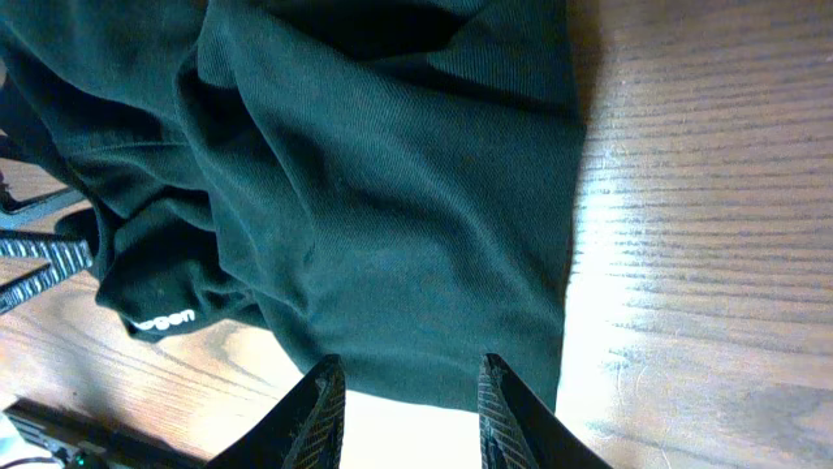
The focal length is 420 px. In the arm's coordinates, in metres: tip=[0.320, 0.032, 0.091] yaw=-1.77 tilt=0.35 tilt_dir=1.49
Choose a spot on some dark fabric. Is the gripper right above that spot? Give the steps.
Dark fabric: pixel (316, 149)
Spot straight below the gripper: (481, 242)
Offset right in the picture ≈ -0.063 m
Offset up in the picture ≈ 0.030 m
Picture right, in the arm's axes = (cos(yaw), sin(yaw)) = (cos(-1.77), sin(-1.77)) = (-0.198, -0.980)
Picture up, in the arm's axes = (-sin(yaw), cos(yaw)) = (0.980, -0.198)
Move = offset right · picture right + offset up · picture up = -0.063 · (-0.198, -0.980) + 0.030 · (0.980, -0.198) = (0.042, 0.056) m
Target = tip + move = (0.320, 0.032) + (0.042, 0.056) = (0.362, 0.088) m
Length of the move = √(0.042² + 0.056²) = 0.070 m
Lined up (within 0.02 m)? 0.070 ≥ 0.02, so no
